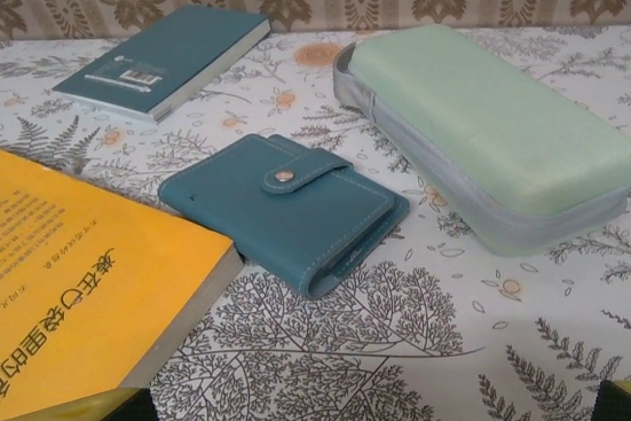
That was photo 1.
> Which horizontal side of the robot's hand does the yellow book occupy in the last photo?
Left.
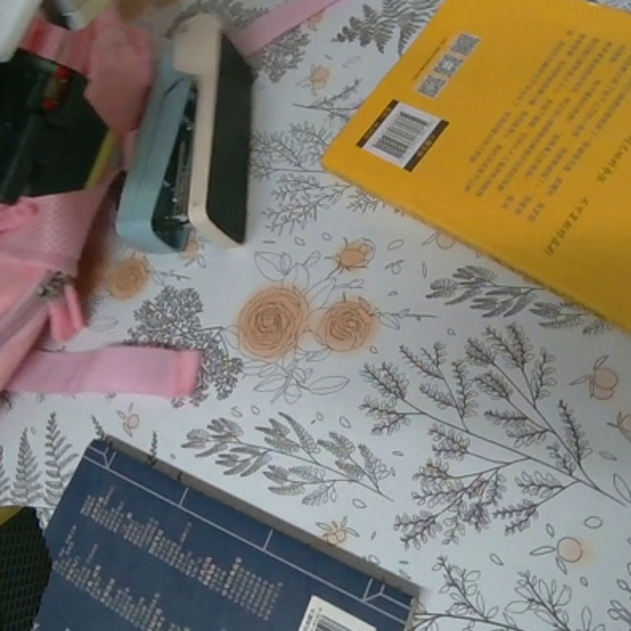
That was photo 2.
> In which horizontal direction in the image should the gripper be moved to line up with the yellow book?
Right.
